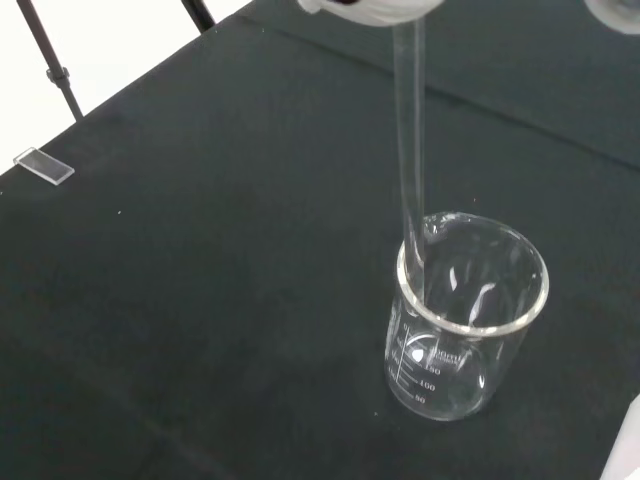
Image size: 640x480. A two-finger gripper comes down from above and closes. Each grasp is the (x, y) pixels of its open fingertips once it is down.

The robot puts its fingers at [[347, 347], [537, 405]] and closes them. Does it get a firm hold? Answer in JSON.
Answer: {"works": false, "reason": "slips"}

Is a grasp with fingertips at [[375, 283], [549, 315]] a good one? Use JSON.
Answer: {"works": true}

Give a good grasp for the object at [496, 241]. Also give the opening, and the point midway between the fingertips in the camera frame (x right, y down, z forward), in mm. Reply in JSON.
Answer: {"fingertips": [[372, 272], [554, 334]], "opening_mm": 90, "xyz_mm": [67, 30, 298]}

